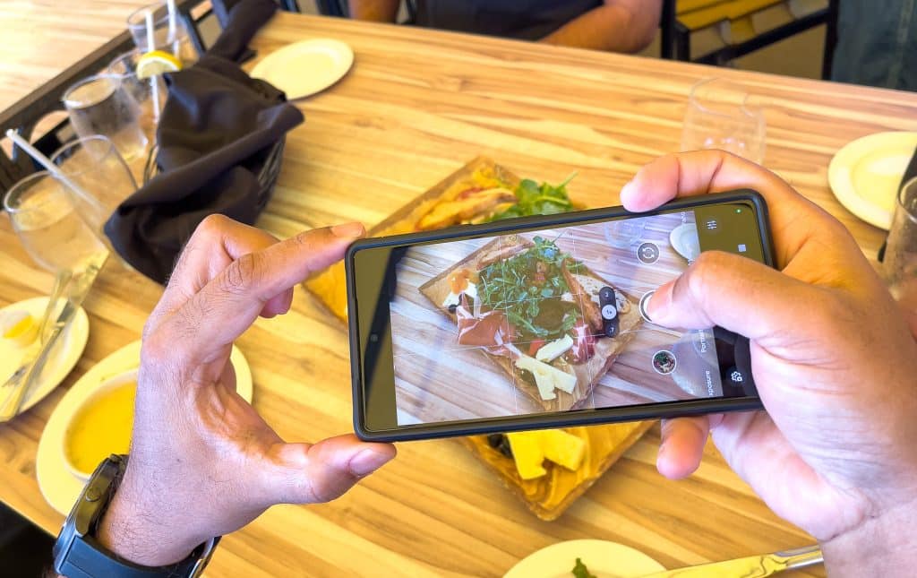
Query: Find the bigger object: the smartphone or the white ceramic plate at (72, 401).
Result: The smartphone, in real size.
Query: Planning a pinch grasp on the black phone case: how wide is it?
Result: Around 89 millimetres, I'd say.
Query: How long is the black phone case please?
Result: Somewhere around 185 millimetres.
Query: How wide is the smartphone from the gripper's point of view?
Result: It's about 92 millimetres across.
